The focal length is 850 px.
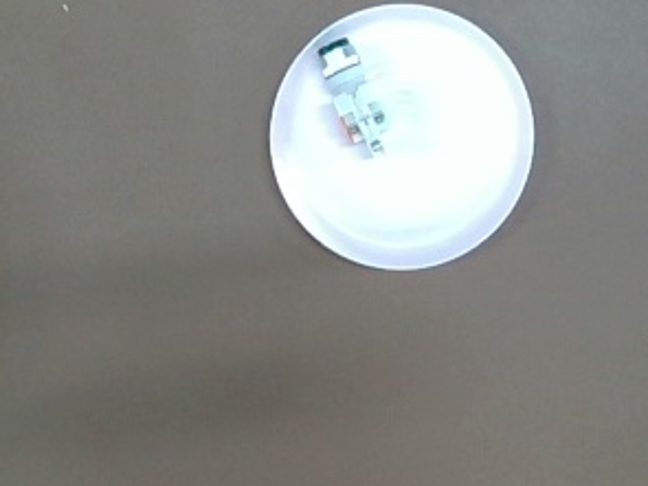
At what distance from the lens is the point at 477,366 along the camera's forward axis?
628mm

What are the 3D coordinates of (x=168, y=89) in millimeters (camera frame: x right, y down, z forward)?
(-111, -110, 616)

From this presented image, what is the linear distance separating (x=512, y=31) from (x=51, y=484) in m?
0.484

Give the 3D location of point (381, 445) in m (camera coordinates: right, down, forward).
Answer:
(0.044, 0.153, 0.640)

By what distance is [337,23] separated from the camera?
0.585 m

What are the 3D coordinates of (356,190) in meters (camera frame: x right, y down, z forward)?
(0.024, -0.038, 0.615)

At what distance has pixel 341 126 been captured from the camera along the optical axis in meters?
0.609

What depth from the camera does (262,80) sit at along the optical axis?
61.1cm

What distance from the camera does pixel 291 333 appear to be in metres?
0.633

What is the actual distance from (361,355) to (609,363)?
18.4 centimetres

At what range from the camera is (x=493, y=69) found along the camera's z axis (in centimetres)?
59.1

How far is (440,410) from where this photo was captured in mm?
634

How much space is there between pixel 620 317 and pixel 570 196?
9.8 centimetres

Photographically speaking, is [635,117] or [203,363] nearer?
[635,117]

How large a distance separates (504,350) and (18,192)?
376 millimetres

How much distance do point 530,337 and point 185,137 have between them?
0.957ft

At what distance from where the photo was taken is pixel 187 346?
2.097 feet

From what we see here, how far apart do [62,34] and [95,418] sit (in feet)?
0.937

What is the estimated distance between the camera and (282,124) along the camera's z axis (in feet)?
1.977

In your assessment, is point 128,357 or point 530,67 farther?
point 128,357
